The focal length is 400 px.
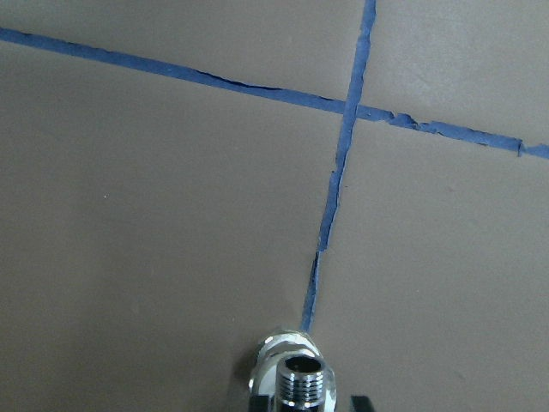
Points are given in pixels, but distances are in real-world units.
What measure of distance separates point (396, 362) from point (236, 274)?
125 mm

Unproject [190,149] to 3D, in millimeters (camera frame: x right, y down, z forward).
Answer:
(-61, -39, 285)

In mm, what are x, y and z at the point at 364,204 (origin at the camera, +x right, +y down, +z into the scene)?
(63, 0, 282)

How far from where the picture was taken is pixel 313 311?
27.3 cm

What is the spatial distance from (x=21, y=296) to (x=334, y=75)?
0.885 feet

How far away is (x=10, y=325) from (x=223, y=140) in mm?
192

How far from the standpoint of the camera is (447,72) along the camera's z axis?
0.295 m

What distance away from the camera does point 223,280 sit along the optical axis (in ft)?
0.900

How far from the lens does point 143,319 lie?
270mm

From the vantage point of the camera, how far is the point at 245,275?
275 mm

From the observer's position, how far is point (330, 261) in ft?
0.909

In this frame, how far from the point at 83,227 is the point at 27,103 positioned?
0.332 ft

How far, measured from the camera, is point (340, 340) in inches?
10.67

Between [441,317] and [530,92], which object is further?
[530,92]

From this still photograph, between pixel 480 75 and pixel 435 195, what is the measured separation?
0.324ft

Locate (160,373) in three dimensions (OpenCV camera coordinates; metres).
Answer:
(-0.077, 0.113, 0.266)

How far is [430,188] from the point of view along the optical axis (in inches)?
11.21

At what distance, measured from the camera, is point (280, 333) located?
0.887ft

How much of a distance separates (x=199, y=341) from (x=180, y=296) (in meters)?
0.033

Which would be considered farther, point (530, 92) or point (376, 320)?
point (530, 92)
